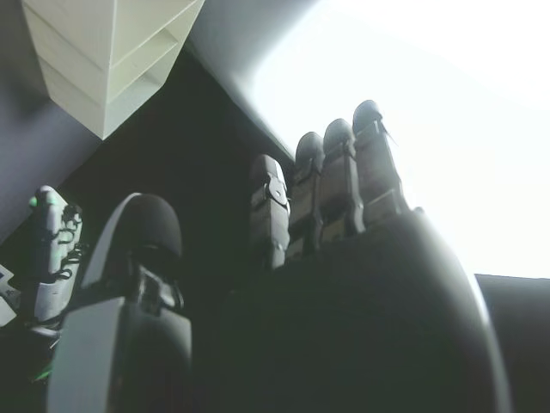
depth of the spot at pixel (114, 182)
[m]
It's roughly 0.827 meters from the lens.

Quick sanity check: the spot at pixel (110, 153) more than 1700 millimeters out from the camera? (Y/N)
N

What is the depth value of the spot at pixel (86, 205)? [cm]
It's roughly 83.6 centimeters from the lens.

